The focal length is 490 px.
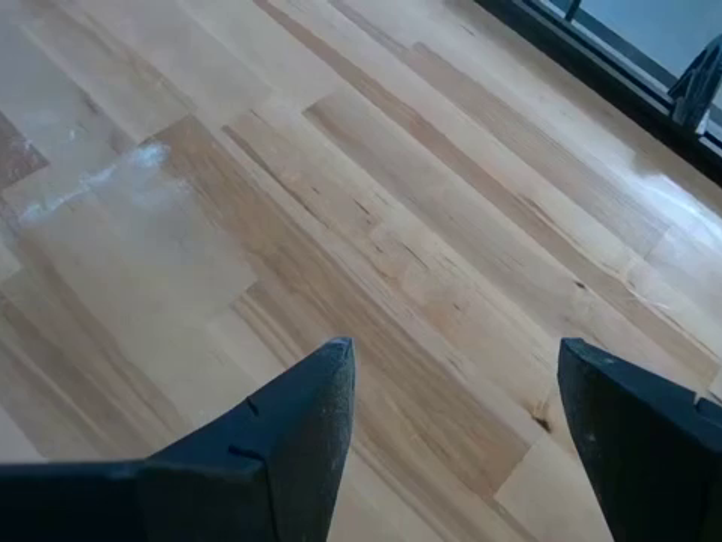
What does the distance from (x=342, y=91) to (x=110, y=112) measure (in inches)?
5.72

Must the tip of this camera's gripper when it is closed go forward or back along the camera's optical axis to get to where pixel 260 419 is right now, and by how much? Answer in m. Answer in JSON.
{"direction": "back", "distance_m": 0.036}

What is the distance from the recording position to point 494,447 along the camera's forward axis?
24.7 centimetres

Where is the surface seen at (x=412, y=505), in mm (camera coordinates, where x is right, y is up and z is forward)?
(26, -114, 235)

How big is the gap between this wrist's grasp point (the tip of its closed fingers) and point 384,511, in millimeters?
160

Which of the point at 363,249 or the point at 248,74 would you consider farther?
the point at 248,74

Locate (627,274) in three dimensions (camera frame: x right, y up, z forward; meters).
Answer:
(0.170, -0.002, 0.292)

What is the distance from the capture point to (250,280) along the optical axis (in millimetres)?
279

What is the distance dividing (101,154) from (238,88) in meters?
0.093

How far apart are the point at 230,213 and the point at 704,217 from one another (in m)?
0.314

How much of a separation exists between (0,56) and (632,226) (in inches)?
16.53

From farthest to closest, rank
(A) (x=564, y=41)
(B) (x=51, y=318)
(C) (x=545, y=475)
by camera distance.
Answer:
(A) (x=564, y=41) → (B) (x=51, y=318) → (C) (x=545, y=475)

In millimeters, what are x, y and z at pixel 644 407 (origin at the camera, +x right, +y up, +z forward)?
(43, -21, 69)

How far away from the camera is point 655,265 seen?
0.970 feet

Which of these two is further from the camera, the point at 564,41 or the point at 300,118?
the point at 564,41

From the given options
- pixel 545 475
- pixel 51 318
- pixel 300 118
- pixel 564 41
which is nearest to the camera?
pixel 545 475

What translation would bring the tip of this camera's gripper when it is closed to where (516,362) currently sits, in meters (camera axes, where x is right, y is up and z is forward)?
(0.065, -0.032, 0.159)

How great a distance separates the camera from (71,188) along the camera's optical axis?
296 millimetres

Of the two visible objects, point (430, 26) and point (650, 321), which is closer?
point (650, 321)

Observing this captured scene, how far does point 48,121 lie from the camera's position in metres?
0.314

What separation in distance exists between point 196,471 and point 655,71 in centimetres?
44.8

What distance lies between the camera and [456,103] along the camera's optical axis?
0.341 metres

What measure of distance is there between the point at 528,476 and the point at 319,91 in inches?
10.72

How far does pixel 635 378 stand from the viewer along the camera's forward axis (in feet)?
0.257

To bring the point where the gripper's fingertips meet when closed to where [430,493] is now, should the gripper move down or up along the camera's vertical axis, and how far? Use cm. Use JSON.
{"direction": "down", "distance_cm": 9.1}

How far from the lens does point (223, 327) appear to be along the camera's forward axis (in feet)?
0.877

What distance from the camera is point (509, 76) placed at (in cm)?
35.5
